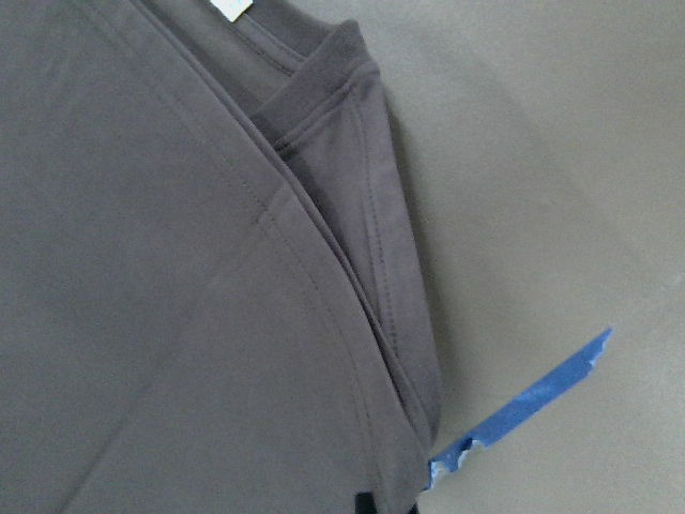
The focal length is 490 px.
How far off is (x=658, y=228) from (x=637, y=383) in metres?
0.061

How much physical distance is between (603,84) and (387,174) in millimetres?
87

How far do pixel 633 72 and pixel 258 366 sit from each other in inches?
7.37

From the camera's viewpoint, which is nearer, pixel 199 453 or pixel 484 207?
pixel 484 207

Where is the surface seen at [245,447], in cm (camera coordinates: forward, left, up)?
(21.5, 4.3, -8.3)

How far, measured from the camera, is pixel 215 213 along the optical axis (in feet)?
0.713

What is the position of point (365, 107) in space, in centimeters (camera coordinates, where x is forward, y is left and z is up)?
(19.9, -0.9, 5.9)

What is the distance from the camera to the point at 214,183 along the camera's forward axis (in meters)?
0.217

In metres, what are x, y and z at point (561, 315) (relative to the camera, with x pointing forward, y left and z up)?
(0.196, -0.086, -0.024)

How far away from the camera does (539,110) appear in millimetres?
191

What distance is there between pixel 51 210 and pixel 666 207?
10.40 inches

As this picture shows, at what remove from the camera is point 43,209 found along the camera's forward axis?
235 mm

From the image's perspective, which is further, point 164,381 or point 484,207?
point 164,381

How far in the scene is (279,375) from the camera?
0.209m

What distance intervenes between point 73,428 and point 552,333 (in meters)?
0.223

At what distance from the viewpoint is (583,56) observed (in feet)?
0.612

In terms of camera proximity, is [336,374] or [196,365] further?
[196,365]

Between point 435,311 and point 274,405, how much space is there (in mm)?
79

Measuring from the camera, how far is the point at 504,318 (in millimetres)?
201

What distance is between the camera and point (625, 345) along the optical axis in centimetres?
19.2

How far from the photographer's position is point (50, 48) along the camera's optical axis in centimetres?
23.0
